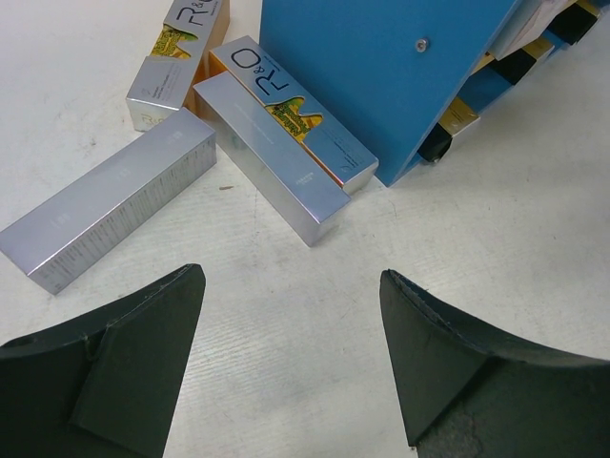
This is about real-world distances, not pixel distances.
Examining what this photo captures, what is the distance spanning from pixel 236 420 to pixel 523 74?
0.476 metres

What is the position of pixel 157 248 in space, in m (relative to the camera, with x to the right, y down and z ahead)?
(-0.116, 0.012, 0.298)

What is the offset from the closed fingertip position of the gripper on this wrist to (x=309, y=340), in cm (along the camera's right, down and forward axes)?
(1.0, 6.5, 13.8)

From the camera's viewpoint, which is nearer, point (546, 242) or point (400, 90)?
point (400, 90)

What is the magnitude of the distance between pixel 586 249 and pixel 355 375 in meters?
0.283

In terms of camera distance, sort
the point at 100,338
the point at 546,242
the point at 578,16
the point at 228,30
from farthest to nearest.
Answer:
the point at 578,16 > the point at 228,30 > the point at 546,242 > the point at 100,338

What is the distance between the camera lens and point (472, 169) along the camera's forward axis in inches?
15.62

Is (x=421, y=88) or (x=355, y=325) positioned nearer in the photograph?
(x=421, y=88)

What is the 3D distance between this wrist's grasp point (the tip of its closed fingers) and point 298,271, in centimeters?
16.2

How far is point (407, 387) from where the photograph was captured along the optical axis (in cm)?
11.1

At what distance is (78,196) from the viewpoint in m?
0.261

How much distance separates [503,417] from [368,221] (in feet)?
0.948

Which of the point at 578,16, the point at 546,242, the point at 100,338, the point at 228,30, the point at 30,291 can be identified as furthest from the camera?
the point at 578,16

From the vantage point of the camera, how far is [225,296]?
0.291m

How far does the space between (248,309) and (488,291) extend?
21.4cm

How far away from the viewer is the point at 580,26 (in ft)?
1.640

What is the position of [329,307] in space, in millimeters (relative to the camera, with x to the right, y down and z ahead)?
(21, 60, 302)

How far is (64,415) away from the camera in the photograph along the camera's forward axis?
0.065 m

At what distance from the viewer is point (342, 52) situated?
30.7 centimetres

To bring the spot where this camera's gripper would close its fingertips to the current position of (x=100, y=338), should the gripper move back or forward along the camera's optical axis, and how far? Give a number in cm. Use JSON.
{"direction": "back", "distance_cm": 7.1}

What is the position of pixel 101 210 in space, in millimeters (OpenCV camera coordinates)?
(-140, -16, 259)

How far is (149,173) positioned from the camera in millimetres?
278

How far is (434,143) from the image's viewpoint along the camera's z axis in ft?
1.166

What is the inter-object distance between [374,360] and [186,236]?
0.588ft

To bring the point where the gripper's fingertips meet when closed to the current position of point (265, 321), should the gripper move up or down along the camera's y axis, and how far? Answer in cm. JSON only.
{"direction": "down", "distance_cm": 5.0}

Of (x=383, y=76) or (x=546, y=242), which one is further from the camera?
(x=546, y=242)

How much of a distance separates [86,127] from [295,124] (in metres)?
0.190
